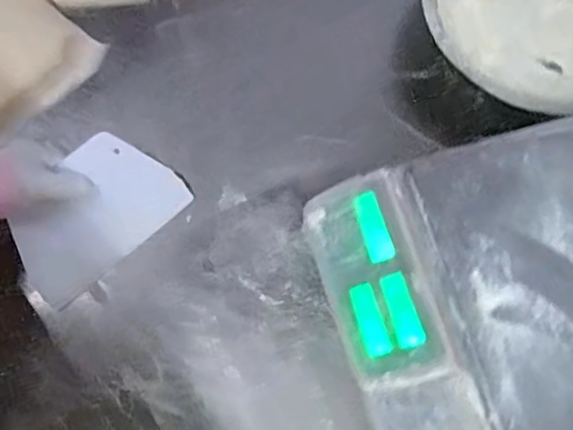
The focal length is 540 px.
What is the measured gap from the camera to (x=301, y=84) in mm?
668

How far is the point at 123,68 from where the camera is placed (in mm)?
657

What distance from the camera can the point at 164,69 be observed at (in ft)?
2.167

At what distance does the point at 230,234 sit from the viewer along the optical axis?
1.972 ft

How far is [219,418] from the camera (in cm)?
56.6

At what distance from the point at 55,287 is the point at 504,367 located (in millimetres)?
443

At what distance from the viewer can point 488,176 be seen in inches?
20.28

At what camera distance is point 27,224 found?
558 millimetres

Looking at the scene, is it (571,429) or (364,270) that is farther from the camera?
(364,270)

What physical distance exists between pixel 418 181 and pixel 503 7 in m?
0.308

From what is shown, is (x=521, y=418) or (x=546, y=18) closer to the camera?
(x=521, y=418)

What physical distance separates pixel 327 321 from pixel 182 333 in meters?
0.156

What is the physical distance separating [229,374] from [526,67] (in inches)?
19.63

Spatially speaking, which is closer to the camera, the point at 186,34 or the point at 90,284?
the point at 90,284

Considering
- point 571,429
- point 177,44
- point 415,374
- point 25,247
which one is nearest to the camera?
point 571,429

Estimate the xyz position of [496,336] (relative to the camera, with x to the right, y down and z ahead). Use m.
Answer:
(0.177, 0.103, 0.473)

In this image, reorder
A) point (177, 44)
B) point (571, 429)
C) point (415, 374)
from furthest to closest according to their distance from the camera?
point (177, 44) → point (415, 374) → point (571, 429)

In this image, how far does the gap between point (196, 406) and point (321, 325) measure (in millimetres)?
156

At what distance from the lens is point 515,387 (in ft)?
1.501

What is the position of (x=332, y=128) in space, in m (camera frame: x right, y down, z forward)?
(0.054, -0.101, 0.642)

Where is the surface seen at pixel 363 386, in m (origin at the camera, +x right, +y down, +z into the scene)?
(0.072, 0.163, 0.522)

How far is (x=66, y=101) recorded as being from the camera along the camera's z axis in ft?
2.084
